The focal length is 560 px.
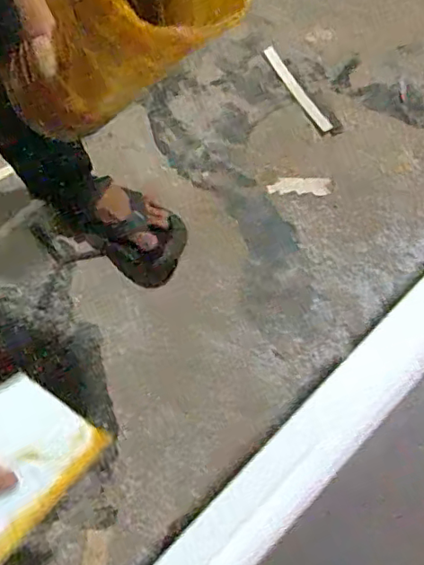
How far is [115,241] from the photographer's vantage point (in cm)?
87.7

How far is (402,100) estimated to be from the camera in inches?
40.95

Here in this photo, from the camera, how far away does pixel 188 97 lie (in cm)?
101.6

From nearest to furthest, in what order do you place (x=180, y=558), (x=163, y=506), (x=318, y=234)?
(x=180, y=558), (x=163, y=506), (x=318, y=234)

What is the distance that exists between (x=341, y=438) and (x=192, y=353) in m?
0.554

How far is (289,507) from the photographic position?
35.6cm

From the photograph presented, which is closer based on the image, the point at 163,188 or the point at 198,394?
the point at 198,394

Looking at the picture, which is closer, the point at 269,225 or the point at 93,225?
the point at 93,225

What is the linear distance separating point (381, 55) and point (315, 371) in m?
0.638

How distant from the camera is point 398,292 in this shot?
917 millimetres

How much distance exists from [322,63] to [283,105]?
0.407ft

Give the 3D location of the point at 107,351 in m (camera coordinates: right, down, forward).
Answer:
(-0.166, 0.109, 0.911)

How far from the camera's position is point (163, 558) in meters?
0.354

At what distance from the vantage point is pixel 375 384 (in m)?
0.386

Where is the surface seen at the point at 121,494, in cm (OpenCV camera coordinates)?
(-13.1, 30.7, 85.1)

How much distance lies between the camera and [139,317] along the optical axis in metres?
0.930

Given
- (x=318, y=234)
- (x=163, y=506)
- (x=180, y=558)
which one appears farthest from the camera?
(x=318, y=234)

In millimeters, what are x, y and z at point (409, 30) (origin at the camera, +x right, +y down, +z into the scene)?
(387, -493, 1070)

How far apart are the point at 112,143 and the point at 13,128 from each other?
269 mm

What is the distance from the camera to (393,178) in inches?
38.84

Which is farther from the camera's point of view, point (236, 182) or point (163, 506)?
point (236, 182)

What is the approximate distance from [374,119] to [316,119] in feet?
0.359

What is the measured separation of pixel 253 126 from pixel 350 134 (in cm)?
17.6
